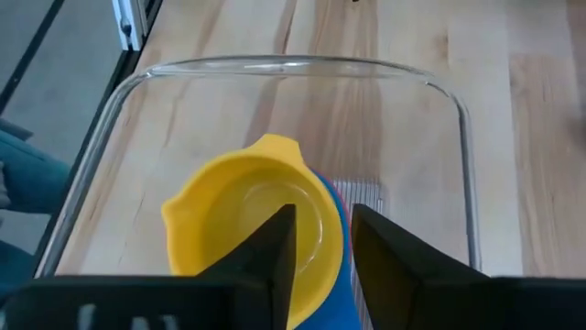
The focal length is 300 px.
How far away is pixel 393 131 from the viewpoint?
0.725 ft

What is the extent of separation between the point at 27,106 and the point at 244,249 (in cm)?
173.0

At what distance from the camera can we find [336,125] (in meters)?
0.230

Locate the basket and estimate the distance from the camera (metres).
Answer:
[285, 64], 0.257 metres

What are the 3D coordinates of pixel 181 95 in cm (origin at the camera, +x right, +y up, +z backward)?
(-10.3, 6.4, -26.3)

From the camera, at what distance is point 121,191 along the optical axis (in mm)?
239

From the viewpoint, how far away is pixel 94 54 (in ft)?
4.408

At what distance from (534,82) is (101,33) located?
170.3 cm

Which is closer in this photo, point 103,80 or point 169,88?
point 169,88

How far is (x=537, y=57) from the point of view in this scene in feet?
0.736

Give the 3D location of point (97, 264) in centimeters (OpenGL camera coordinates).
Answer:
(-15.0, -7.2, -22.0)

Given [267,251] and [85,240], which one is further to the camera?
[85,240]

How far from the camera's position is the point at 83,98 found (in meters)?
1.261

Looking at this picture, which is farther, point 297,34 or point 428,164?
point 297,34

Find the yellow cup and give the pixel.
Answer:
(245,220)

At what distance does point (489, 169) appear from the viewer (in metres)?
0.201

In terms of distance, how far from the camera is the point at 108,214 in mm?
233

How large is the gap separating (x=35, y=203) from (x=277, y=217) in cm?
85.5

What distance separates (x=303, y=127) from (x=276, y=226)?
0.157 meters
